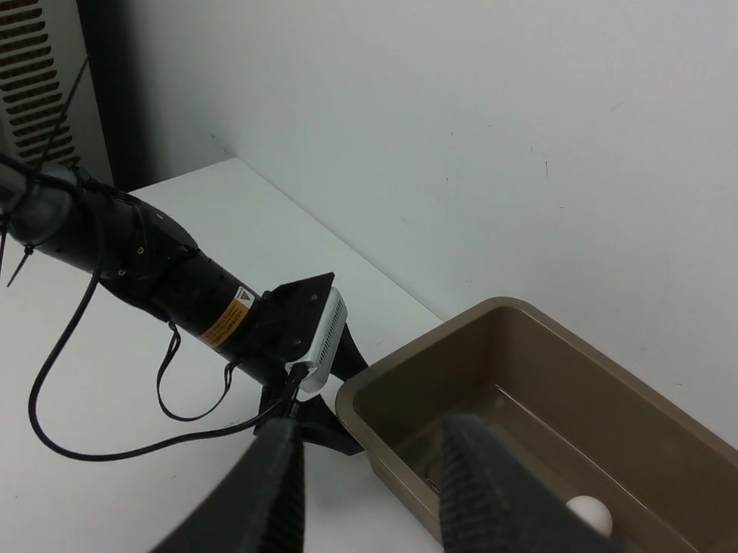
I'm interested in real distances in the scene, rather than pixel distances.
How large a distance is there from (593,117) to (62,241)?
15.76 inches

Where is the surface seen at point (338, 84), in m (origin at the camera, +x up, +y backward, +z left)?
(0.212, -0.772, 0.034)

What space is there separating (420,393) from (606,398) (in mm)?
163

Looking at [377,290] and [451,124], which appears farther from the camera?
[377,290]

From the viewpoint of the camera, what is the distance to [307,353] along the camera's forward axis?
0.495 meters

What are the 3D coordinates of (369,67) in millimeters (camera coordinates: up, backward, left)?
(216, -723, 0)

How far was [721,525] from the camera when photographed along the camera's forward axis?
571mm

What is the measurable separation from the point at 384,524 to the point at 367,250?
35.9 cm

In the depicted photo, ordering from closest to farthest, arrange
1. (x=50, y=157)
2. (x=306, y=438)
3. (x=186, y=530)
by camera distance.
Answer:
(x=186, y=530)
(x=306, y=438)
(x=50, y=157)

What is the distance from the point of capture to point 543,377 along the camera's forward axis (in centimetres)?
66.5

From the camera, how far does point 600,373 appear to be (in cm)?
61.5

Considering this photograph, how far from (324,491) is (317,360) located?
17.0cm

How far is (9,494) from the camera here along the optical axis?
22.80 inches

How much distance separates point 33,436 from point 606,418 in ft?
1.687

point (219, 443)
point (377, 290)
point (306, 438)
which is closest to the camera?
point (306, 438)

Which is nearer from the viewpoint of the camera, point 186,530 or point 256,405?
point 186,530

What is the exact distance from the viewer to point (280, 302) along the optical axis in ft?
1.803

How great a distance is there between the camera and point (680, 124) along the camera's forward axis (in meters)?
0.500

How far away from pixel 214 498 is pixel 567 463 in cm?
61.1

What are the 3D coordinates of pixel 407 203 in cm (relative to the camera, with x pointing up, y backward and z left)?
(7.9, -76.0, -4.2)

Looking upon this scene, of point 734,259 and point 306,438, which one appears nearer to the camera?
point 734,259

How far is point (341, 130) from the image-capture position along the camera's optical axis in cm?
79.9

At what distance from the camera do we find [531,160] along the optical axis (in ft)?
1.999
